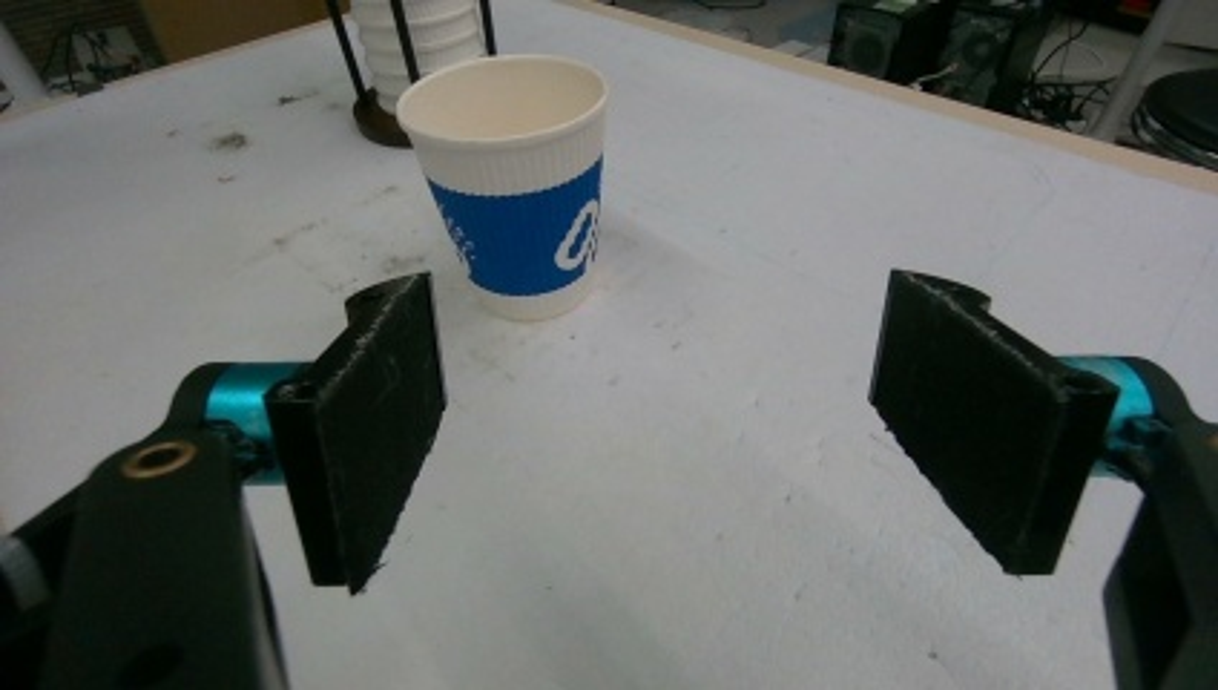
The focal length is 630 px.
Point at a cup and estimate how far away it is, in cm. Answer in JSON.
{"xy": [512, 185], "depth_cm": 22.1}
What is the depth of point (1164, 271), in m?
0.283
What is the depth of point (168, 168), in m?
0.398
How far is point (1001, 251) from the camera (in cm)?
29.8
